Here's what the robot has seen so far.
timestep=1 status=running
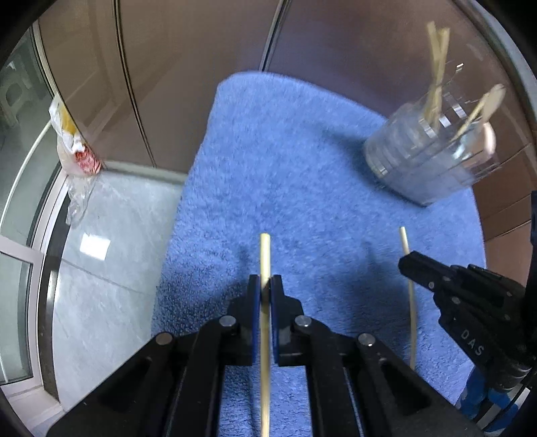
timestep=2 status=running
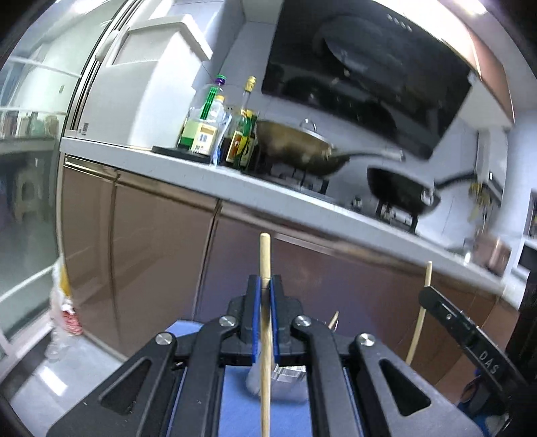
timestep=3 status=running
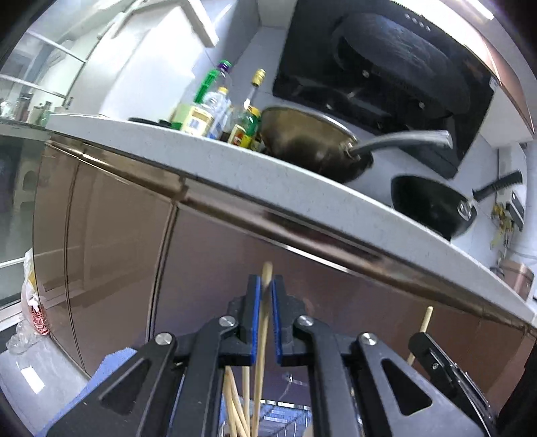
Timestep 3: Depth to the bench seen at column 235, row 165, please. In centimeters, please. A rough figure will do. 21 cm
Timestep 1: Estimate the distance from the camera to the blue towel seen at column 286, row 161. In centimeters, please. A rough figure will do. 19 cm
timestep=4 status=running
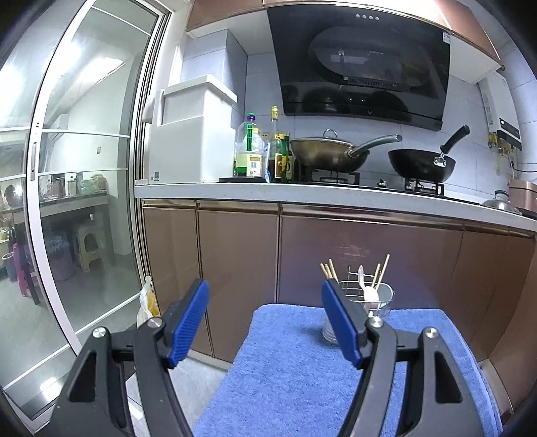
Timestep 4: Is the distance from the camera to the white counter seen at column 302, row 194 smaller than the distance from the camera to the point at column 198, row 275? yep
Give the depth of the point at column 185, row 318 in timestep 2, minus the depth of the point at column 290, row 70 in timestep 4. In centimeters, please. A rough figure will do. -32 cm
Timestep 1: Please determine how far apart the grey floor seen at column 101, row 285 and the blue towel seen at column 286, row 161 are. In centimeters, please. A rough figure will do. 65 cm
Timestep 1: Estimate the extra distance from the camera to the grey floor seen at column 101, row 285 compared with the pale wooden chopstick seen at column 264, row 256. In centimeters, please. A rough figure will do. 35 cm
